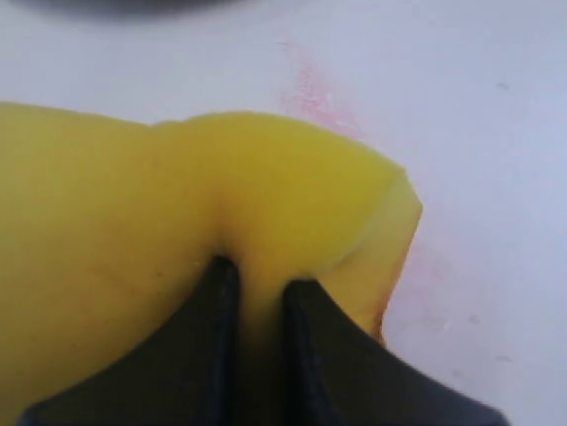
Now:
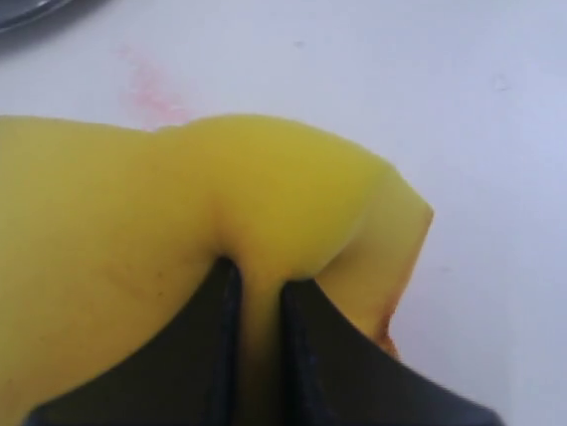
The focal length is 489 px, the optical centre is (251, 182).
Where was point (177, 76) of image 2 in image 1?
[357, 83]
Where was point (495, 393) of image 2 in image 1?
out of view
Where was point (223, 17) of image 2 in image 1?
[425, 26]
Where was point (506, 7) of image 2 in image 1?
out of view
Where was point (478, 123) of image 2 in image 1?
out of view
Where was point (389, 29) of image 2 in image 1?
out of view
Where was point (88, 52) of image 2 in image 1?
[252, 29]
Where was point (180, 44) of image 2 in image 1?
[367, 46]
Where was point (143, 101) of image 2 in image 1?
[311, 103]
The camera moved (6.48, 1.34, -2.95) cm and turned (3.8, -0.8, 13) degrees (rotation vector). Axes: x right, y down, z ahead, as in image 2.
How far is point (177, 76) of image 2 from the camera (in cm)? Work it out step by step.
In image 1: (357, 83)
Lens distortion: small
With the camera's turn undone = (357, 83) rotated by (-3.8, 0.8, -13) degrees = (342, 94)
Shift in x = 342 - 177 = 165 px
Pixels from centre = 342 - 251 = 91 px
Depth = (focal length * move right - pixels from centre * move ahead) / shift = (489 * 6.48 - 91 * (-2.95)) / 165 = (3168.72 - (-268.45)) / 165 = 3437.17 / 165 = 20.8 cm
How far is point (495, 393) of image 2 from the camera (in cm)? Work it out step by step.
In image 1: out of view, so can't triangulate
Depth ≈ 15.6 cm
